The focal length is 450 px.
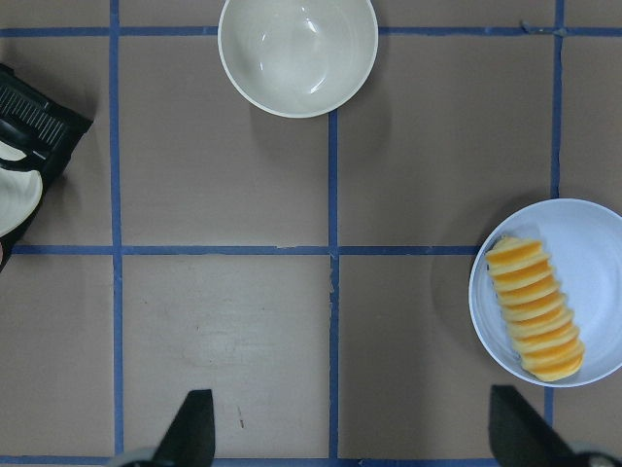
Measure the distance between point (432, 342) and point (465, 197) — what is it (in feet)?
0.540

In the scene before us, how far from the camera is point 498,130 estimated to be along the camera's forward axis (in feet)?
1.603

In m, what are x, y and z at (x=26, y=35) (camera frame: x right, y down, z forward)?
(-0.313, -0.214, 0.485)

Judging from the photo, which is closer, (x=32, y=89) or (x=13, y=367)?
(x=32, y=89)

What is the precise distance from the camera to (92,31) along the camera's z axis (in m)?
0.485

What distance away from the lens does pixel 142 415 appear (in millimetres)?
502

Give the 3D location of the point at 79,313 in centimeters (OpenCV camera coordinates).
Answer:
(-26.1, 9.0, 49.7)

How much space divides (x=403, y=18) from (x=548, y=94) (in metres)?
0.177

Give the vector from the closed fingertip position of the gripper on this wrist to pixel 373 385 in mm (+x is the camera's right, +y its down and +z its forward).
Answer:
(53, 111, 339)

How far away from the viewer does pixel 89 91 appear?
488 mm

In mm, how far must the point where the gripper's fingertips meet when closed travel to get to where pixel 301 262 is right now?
336

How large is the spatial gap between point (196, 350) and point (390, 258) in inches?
9.33

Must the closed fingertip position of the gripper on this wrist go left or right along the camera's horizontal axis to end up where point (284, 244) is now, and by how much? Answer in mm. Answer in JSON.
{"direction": "left", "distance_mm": 46}

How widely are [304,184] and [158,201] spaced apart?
0.161 m

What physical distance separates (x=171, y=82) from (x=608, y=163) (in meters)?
0.485

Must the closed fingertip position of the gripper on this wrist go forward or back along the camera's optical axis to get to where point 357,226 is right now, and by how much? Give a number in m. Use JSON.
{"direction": "forward", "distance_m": 0.332}

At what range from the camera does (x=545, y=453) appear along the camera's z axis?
11.0 cm

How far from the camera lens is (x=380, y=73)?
486mm

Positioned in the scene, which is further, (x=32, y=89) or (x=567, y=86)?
(x=567, y=86)

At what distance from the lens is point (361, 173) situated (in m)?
0.490

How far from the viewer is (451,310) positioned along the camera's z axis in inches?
19.57

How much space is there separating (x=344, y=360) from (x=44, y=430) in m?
0.347

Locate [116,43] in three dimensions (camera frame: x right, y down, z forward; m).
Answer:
(-0.216, -0.205, 0.486)

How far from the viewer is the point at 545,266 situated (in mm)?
459
